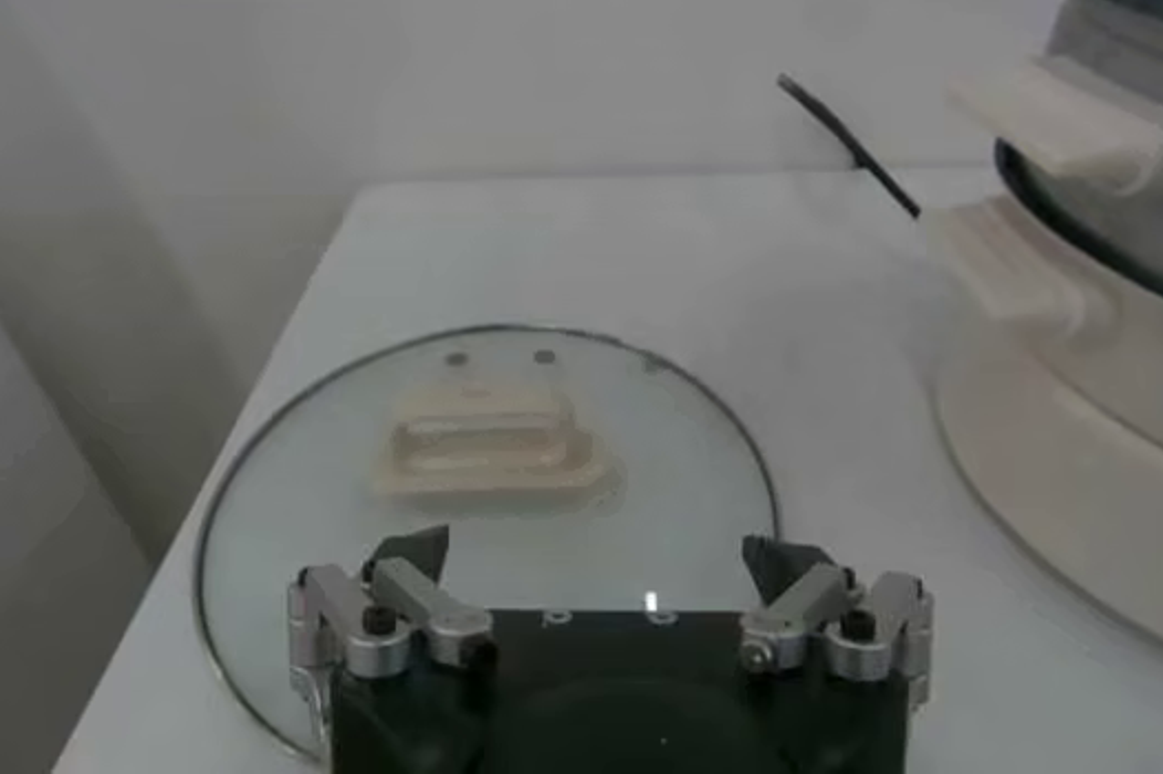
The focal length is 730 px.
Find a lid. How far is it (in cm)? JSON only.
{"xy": [527, 436], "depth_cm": 33.6}
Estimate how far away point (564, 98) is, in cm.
60.2
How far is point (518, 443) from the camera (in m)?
0.338
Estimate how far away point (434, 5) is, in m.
0.558
